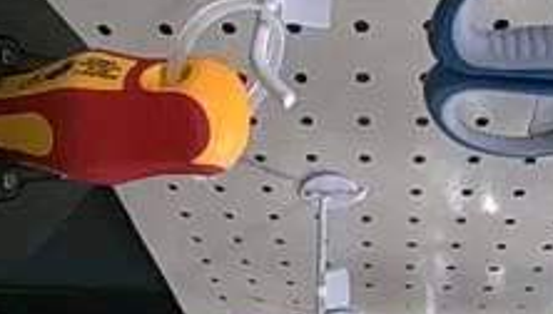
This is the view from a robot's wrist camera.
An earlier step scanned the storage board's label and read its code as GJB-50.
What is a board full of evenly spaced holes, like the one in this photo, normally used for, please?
It is normally used with hooks or pegs to hang and store tools or other items.
Depth reading at the hook at (x=262, y=8) in inches?
5.5 inches
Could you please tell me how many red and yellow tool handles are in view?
There is one red and yellow tool handle in view.
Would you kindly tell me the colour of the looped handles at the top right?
Blue and light grey
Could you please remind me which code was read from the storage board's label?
GJB-50
How much distance separates the camera from the point at (x=427, y=140) in inches?
10.7 inches
